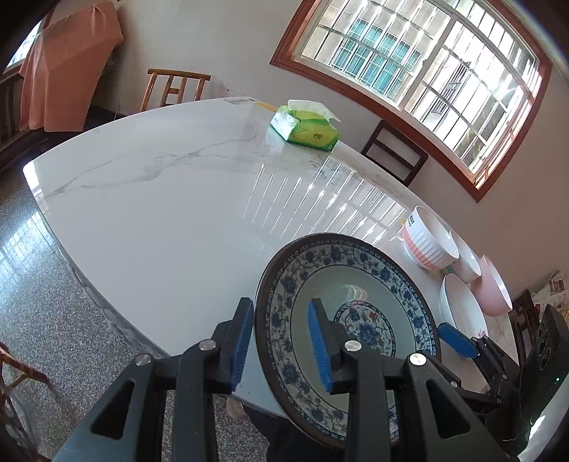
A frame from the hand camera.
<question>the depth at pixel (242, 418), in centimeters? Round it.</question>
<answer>58 cm</answer>
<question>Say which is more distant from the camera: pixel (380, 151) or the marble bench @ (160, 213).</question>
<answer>Pixel (380, 151)</answer>
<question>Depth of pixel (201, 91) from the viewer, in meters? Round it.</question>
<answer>1.00 m</answer>
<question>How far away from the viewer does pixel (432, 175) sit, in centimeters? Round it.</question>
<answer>101 cm</answer>
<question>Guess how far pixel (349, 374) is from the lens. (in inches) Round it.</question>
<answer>3 in</answer>
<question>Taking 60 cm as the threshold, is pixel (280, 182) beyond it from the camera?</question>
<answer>No</answer>
